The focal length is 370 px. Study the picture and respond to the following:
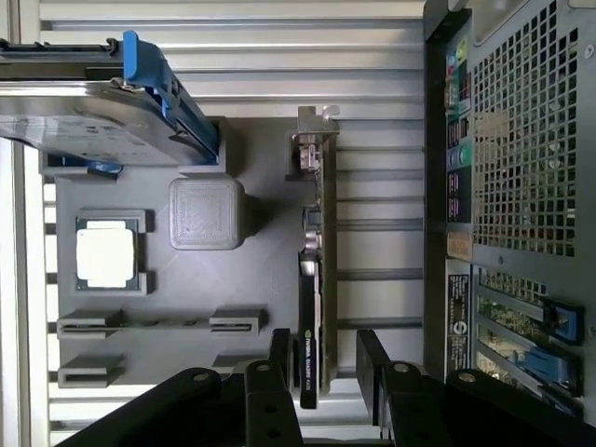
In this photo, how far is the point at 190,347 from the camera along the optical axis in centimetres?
28.5

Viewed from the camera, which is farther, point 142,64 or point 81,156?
point 81,156

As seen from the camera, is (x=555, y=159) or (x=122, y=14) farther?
(x=122, y=14)

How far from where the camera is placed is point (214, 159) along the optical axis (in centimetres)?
25.6

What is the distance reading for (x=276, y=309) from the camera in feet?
0.936

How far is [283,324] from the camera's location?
285mm

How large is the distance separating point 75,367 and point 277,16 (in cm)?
30.4

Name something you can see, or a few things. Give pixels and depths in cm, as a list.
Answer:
- grey tray [261,264]: 28.4 cm
- gpu [318,261]: 21.3 cm

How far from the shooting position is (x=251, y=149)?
0.282 meters

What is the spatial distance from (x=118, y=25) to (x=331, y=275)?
0.838 feet

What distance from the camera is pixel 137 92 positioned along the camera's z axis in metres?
0.140

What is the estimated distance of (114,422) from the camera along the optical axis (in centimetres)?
8.3

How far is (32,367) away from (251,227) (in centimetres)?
21.0

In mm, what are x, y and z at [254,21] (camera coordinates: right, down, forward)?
(-34, -161, 286)

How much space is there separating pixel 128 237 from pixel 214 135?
0.101 m

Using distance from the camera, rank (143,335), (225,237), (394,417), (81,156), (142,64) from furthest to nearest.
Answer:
(143,335), (81,156), (225,237), (142,64), (394,417)

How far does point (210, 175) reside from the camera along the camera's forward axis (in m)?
0.256

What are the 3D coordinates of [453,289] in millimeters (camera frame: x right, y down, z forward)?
(116, 46, 273)
